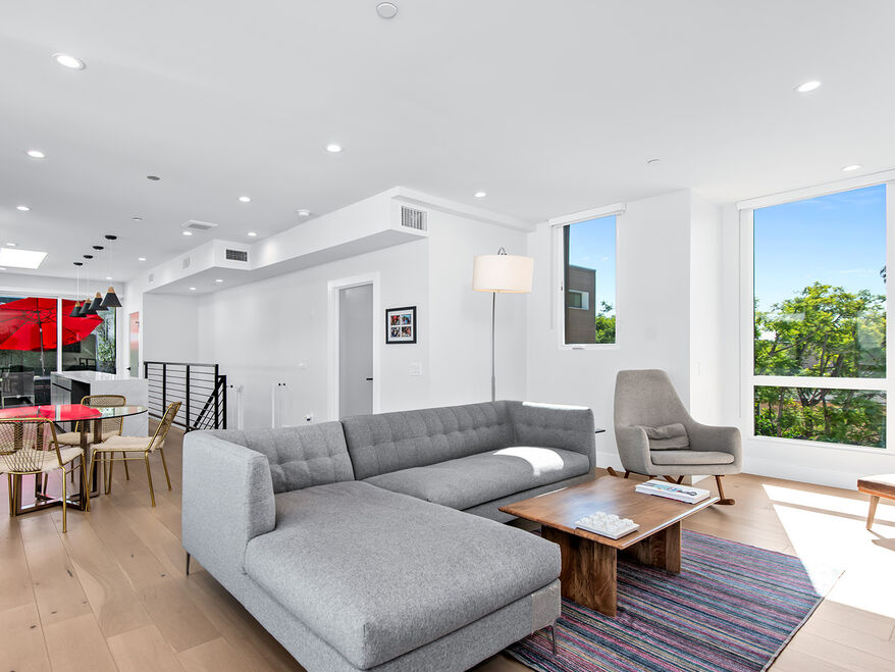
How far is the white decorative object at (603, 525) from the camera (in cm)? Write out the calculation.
Endpoints: (575, 522), (639, 526)
Real span ≈ 29.7 cm
Apparent span = √((639 - 575)² + (526 - 522)²) = 64 px
Focal length ≈ 550 px
Distance = focal length · real span / apparent span = 550 · 29.7 / 64 = 255.2 cm
